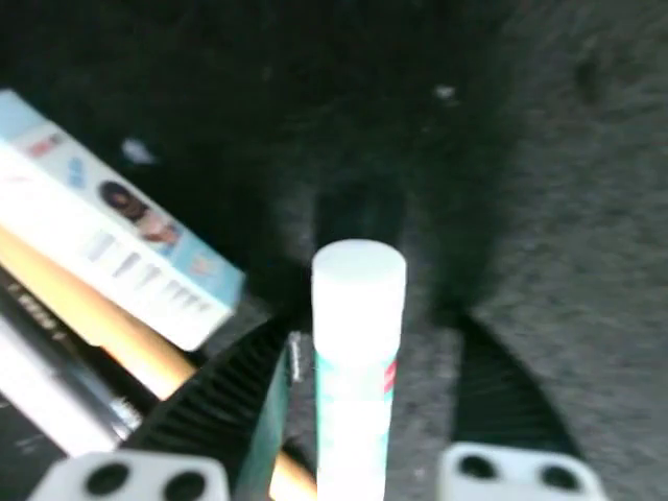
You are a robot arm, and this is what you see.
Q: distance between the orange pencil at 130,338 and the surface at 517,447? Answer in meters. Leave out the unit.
0.092
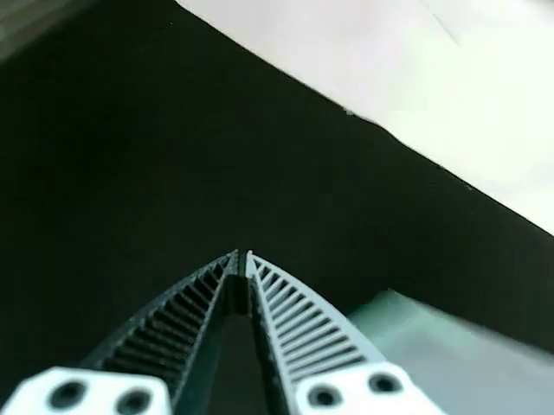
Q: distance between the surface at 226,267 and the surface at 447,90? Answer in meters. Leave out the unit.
0.419
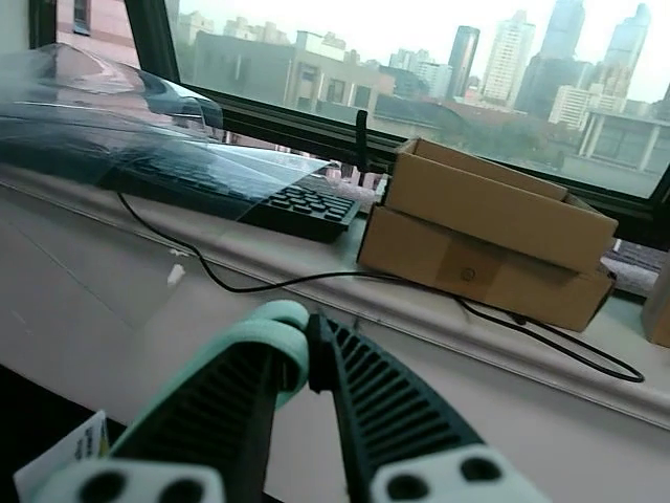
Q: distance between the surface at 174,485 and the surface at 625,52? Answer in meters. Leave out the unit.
0.644
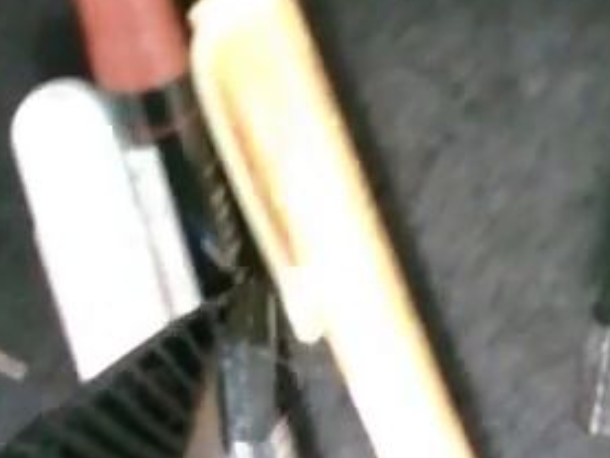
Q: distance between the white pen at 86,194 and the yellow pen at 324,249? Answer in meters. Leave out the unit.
0.032
